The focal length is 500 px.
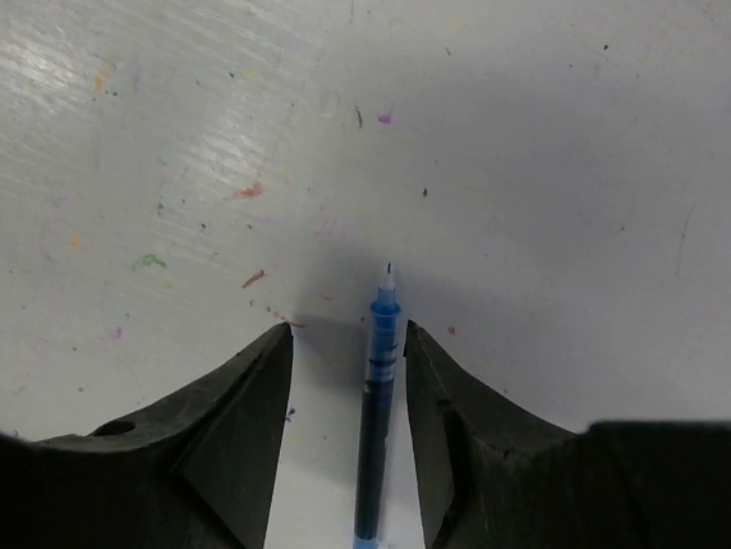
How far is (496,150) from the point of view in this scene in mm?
133

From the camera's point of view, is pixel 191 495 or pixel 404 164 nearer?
pixel 191 495

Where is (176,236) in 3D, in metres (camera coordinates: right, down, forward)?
(-0.055, -0.011, 0.147)

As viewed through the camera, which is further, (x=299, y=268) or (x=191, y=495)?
(x=299, y=268)

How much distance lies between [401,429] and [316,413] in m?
0.030

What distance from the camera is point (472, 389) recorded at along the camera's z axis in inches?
3.81

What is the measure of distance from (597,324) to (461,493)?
0.342ft

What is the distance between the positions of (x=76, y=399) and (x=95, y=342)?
0.027m

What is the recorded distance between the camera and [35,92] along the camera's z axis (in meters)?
0.131

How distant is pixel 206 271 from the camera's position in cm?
15.1

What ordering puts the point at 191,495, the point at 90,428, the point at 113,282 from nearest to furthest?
the point at 191,495, the point at 113,282, the point at 90,428

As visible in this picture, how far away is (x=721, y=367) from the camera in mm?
158

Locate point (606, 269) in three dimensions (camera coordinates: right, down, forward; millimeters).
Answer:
(70, -2, 146)

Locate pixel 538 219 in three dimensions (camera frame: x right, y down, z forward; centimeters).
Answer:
(4.8, -1.5, 14.0)

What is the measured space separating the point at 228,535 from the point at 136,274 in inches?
3.66

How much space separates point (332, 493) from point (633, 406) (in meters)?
0.110

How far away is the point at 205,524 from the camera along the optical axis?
7.4 cm

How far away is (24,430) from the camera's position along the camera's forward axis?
0.592 feet

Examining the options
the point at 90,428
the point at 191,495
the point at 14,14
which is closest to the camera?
the point at 191,495

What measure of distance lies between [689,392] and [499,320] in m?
0.070

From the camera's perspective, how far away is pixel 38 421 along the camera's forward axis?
0.178m

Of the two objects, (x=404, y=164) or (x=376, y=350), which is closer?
(x=404, y=164)

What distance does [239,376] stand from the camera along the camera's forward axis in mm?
102
